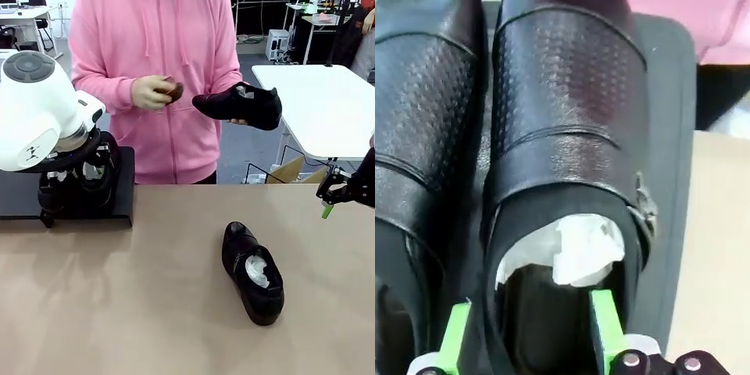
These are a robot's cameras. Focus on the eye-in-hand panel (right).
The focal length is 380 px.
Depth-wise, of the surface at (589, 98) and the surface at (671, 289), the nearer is the surface at (589, 98).
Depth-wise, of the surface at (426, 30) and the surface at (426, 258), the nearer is the surface at (426, 258).
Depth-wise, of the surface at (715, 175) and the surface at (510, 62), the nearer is the surface at (510, 62).
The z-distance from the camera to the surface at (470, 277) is 22 centimetres.
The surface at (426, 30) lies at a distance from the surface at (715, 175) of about 28 centimetres.
